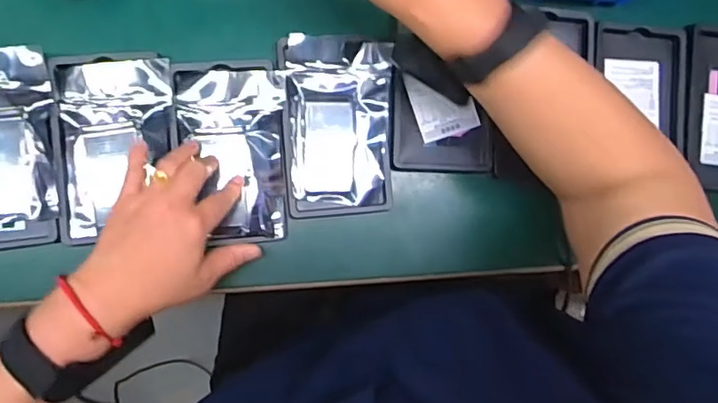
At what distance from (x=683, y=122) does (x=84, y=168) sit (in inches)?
21.83

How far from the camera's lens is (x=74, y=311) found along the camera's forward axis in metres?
0.365

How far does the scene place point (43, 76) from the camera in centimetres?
44.5

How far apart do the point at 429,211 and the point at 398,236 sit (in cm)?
3.7

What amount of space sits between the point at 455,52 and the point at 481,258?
0.217 m

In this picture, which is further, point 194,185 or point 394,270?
point 394,270

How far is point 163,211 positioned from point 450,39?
23.8cm

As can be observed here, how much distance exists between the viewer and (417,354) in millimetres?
332

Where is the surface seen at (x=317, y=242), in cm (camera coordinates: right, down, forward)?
(-3.8, 3.7, 49.1)

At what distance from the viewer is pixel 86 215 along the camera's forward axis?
1.519 feet

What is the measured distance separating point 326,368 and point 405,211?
18.8 centimetres

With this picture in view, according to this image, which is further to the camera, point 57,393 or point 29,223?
point 29,223

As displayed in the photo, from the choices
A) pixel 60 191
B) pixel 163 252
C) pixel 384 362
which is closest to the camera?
pixel 384 362

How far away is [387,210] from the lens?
0.490 meters

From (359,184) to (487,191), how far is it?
0.395 ft

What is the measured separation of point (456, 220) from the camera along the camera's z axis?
504 millimetres

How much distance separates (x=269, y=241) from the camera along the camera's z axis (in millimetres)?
476

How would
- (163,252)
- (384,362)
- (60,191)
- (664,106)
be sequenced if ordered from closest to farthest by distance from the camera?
1. (384,362)
2. (163,252)
3. (60,191)
4. (664,106)

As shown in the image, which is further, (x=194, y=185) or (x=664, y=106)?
(x=664, y=106)

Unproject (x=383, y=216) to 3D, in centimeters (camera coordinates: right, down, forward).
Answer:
(2.2, 1.3, 49.2)

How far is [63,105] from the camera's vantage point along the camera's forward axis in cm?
46.0

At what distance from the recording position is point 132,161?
1.416ft

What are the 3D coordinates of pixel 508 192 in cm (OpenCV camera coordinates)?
(13.8, -0.9, 50.1)
